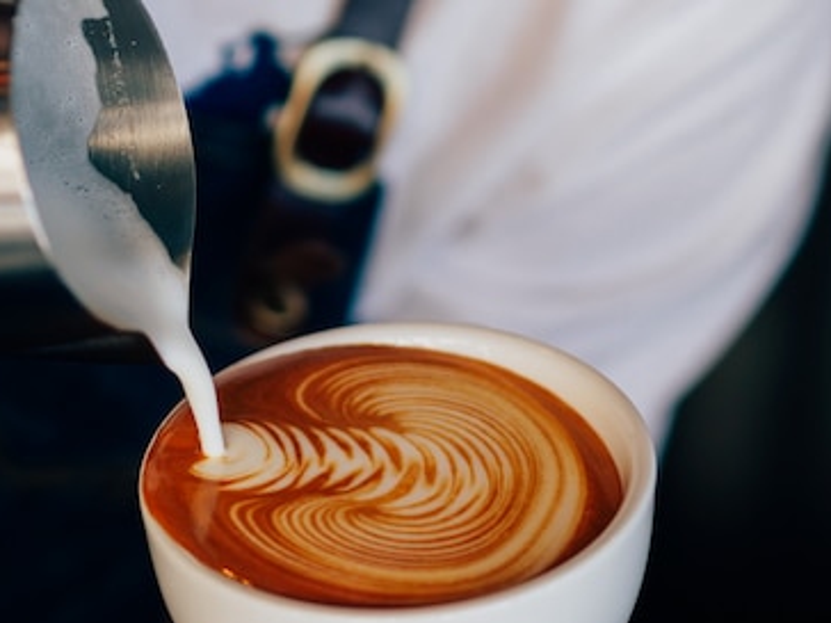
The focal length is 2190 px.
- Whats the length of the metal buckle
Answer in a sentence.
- Based on the photo, the length of the metal buckle is estimated at 45 mm.
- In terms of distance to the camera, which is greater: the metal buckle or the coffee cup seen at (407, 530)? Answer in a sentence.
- Between the coffee cup seen at (407, 530) and the metal buckle, the one that lies farther from the camera is the metal buckle.
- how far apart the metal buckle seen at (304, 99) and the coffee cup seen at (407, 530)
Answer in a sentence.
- The distance of the metal buckle seen at (304, 99) from the coffee cup seen at (407, 530) is about 177 mm.
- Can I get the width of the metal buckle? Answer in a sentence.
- A grasp on the metal buckle requires a jaw opening of about 28 mm.
